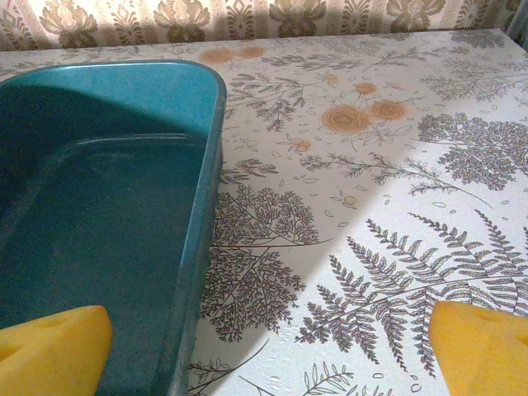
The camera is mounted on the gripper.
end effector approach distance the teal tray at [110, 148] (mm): 184
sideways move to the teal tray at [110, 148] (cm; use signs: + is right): -12.6
